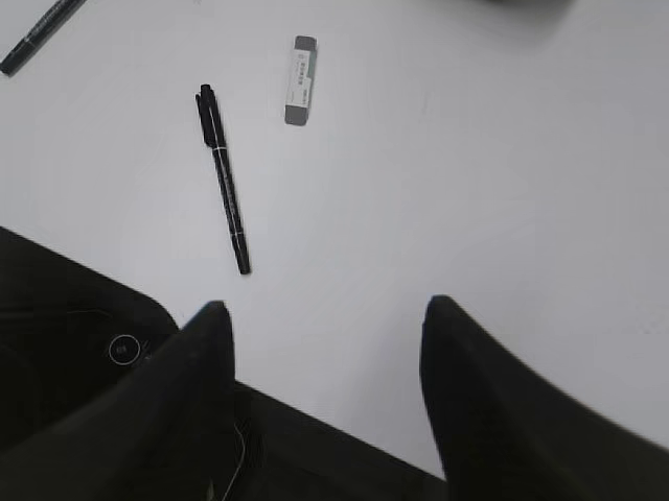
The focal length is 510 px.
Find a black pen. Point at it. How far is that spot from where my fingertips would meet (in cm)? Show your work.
Where the fingertips would meet: at (331, 338), depth ~ 12.1 cm
Black pen: at (212, 125), depth ~ 35.9 cm
Ahead = object depth - fingertip depth = 35.9 - 12.1 = 23.8 cm
Right of the fingertips ~ -8.5 cm
Down from the fingertips ~ -9.9 cm
Straight-line distance = sqrt(ahead**2 + right**2 + down**2) = sqrt(23.8**2 + (-8.5)**2 + (-9.9)**2) = 27.1 cm
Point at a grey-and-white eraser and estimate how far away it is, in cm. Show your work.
Pixel: (303, 67)
Edge pixels: (295, 124), (307, 37)
Size in pixels = sqrt((307 - 295)**2 + (124 - 37)**2) = 88 px
Actual size ~ 6.5 cm
Depth = focal length * actual size / size in pixels = 510 * 6.5 / 88 = 37.7 cm
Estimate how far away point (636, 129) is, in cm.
39.5
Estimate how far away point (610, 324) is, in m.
0.364
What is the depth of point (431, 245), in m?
0.364
